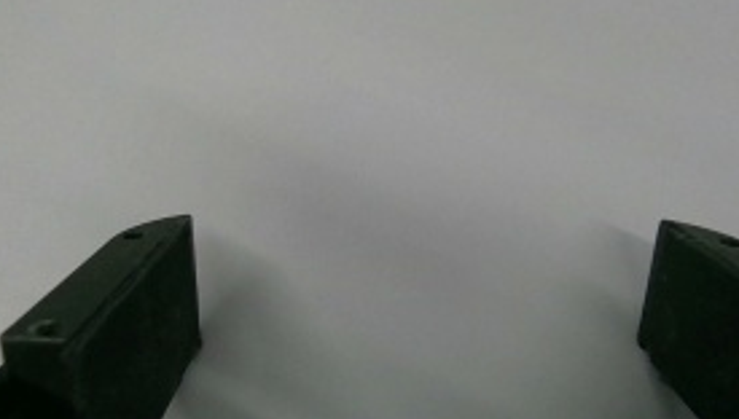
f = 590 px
Taking depth into account, what's the distance between pixel column 294, row 267 and pixel column 162, row 304? Tell me briefly.
Answer: Approximately 38 millimetres.
Taking depth into account, what's the distance between pixel column 444, row 299 and pixel column 17, row 173? Tell me briefly.
Answer: Approximately 91 millimetres.
Taking depth into account, what's the distance between pixel column 240, row 124 and pixel column 189, row 127? Tell me briefly.
Answer: Approximately 11 millimetres.
Please report the distance between the lens and pixel column 571, row 127. Answer in a sentence.
Answer: Pixel column 571, row 127 sits about 126 millimetres away.
At what distance from the camera does pixel column 240, row 124 appear? Answer in a sentence.
Answer: I'd estimate 125 millimetres.
